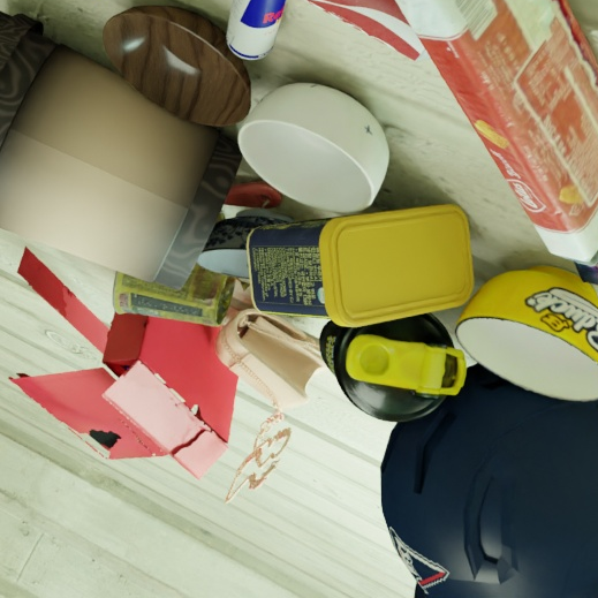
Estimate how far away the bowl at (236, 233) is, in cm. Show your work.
Edges: (263, 209), (213, 272)
Real size ~ 7.1 cm
Size in the image = sqrt((263 - 213)**2 + (272 - 209)**2) = 80 px
Focal length ~ 1060 px
Distance = focal length * real size / size in the image = 1060 * 7.1 / 80 = 94.1 cm
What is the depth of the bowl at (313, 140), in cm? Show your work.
Edges: (238, 144), (389, 145)
Real size ~ 10.6 cm
Size in the image = sqrt((389 - 238)**2 + (145 - 144)**2) = 151 px
Distance = focal length * real size / size in the image = 1060 * 10.6 / 151 = 74.4 cm
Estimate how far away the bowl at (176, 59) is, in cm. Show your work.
Edges: (108, 19), (248, 112)
Real size ~ 12.1 cm
Size in the image = sqrt((248 - 108)**2 + (112 - 19)**2) = 168 px
Distance = focal length * real size / size in the image = 1060 * 12.1 / 168 = 76.3 cm
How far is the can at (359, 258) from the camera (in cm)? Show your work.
Edges: (249, 281), (471, 254)
Real size ~ 16.7 cm
Size in the image = sqrt((471 - 249)**2 + (281 - 254)**2) = 224 px
Distance = focal length * real size / size in the image = 1060 * 16.7 / 224 = 79.0 cm
